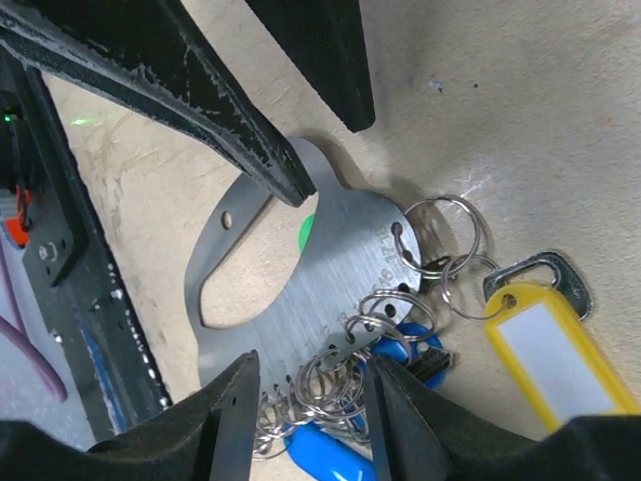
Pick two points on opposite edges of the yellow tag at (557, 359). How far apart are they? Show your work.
Actual size ≈ 2.2 cm
Edge pixels: (519, 385), (590, 337)
Apparent size = sqrt((590 - 519)^2 + (385 - 337)^2) = 86 px
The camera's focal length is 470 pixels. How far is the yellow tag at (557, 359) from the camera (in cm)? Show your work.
Depth = focal length * actual size / apparent size = 470 * 2.2 / 86 = 12.0 cm
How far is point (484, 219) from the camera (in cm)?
12.7
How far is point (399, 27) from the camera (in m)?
0.134
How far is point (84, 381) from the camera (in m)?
0.328
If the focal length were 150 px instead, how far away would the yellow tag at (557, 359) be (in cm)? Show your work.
Depth = focal length * actual size / apparent size = 150 * 2.2 / 86 = 3.8 cm
